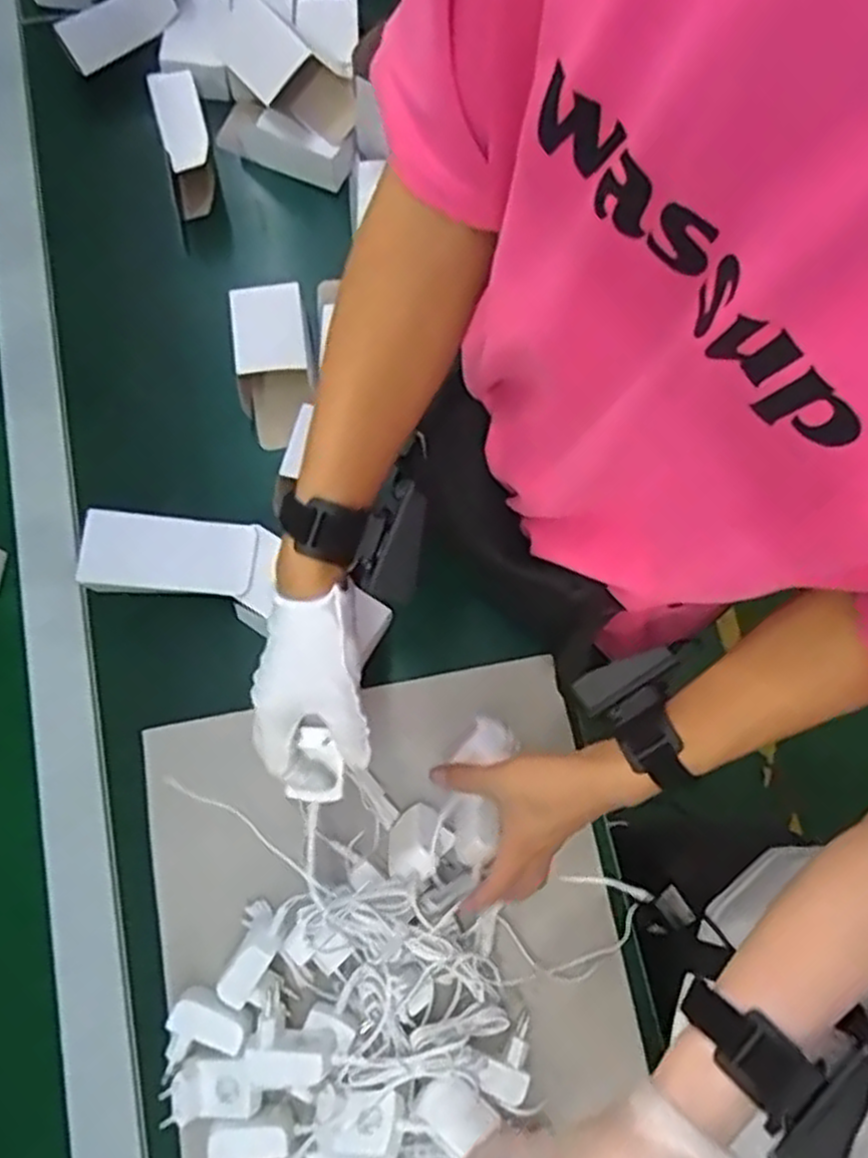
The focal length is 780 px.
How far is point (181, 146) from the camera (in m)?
0.751
